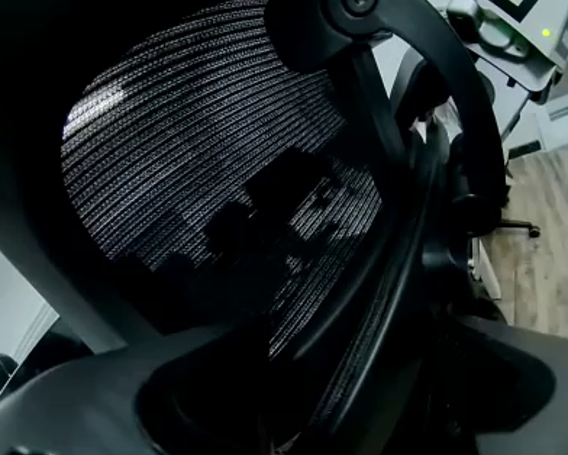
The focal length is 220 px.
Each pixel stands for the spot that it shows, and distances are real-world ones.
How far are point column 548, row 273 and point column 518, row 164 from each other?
103.8 centimetres
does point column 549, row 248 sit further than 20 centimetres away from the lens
yes
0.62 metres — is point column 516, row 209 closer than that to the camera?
no
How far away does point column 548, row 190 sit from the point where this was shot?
70.4 centimetres
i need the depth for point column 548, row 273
55.0 centimetres
